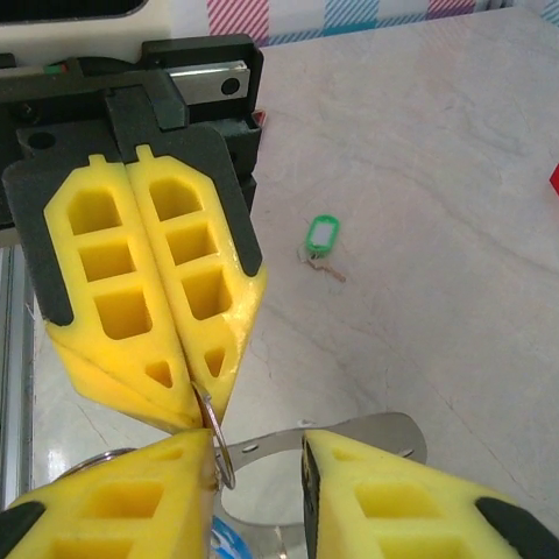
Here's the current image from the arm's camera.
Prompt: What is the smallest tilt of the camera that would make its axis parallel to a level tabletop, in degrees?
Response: 50

